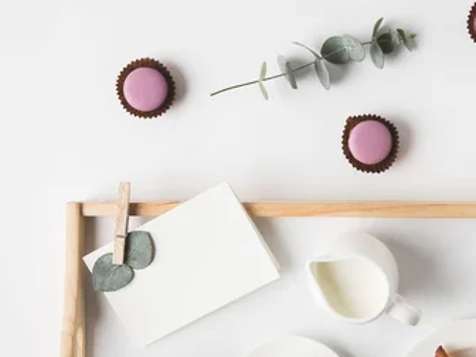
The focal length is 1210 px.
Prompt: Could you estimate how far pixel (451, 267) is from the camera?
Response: Approx. 42.3 inches.

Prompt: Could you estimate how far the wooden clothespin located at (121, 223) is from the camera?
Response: Approx. 41.8 inches.

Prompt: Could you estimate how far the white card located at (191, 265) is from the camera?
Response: Approx. 42.0 inches.

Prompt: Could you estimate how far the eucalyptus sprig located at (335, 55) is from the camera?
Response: Approx. 42.6 inches.

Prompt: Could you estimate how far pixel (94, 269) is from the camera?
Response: Approx. 41.9 inches.

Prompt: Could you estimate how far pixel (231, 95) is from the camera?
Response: Approx. 43.2 inches.

